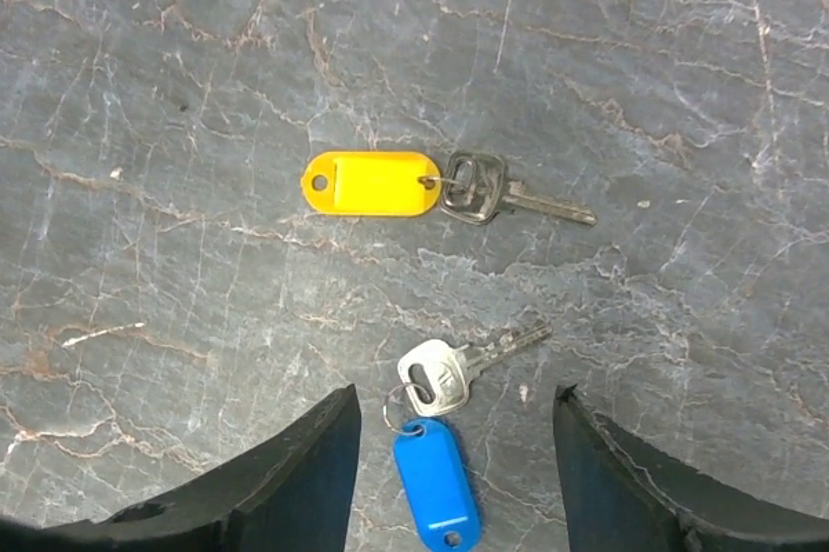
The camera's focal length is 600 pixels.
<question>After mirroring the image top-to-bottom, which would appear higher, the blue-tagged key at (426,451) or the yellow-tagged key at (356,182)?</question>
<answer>The blue-tagged key.</answer>
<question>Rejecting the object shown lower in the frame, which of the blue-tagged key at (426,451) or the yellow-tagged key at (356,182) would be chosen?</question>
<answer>The yellow-tagged key.</answer>
